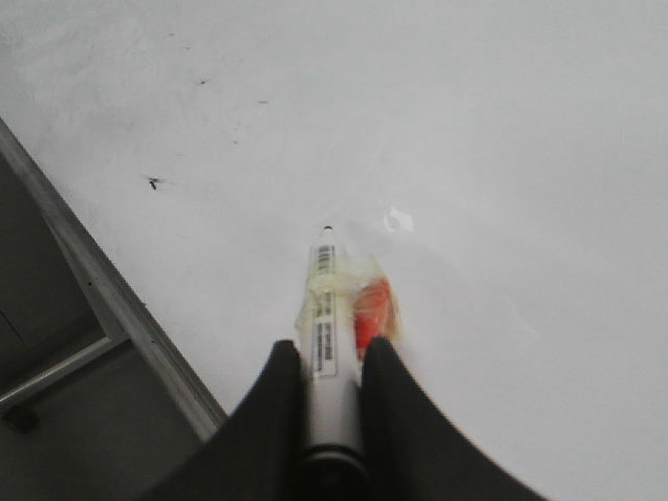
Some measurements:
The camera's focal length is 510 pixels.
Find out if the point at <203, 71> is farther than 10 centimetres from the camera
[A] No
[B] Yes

B

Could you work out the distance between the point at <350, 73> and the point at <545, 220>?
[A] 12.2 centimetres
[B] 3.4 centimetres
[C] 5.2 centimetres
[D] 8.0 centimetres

A

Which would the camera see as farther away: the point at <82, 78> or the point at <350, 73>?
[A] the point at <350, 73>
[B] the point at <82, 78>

B

